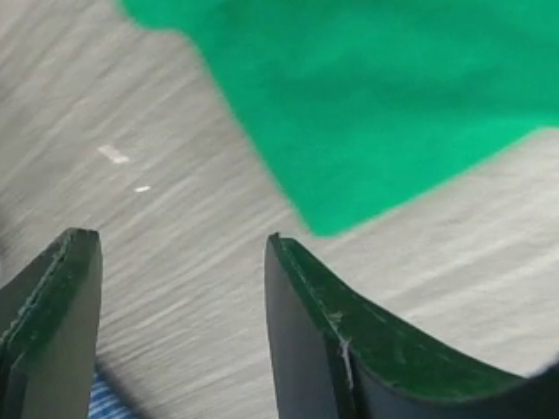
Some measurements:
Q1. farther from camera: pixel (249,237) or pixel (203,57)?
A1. Pixel (249,237).

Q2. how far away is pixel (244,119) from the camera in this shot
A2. 22.7 centimeters.

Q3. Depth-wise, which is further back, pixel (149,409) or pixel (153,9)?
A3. Pixel (149,409).

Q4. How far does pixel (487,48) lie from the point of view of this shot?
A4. 19.4 centimeters.

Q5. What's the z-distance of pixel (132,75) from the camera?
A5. 24.9 centimeters.

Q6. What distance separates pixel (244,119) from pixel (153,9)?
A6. 4.8 centimeters.

